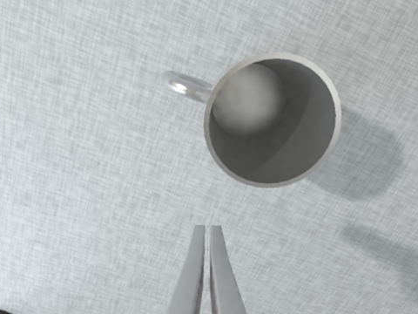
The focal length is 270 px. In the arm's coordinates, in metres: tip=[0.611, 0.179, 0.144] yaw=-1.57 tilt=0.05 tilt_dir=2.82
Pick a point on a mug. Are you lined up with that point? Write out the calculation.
Mug: pixel (265, 117)
Spot straight below the gripper: (211, 153)
Gap right in the image ≈ 0.052 m
Gap up in the image ≈ 0.040 m
Image right, in the arm's axes = (cos(yaw), sin(yaw)) = (cos(-1.57), sin(-1.57)) = (0.001, -1.000)
Image up, in the arm's axes = (-sin(yaw), cos(yaw)) = (1.000, 0.001)
Move = gap right × image right + gap up × image up = 0.052 × (0.001, -1.000) + 0.040 × (1.000, 0.001) = (0.040, -0.052) m
Goal = tip + move = (0.611, 0.179) + (0.040, -0.052) = (0.651, 0.127) m
Distance to move = √(0.040² + (-0.052)²) = 0.066 m
Lined up (within 0.02 m)? 0.066 ≥ 0.02, so no
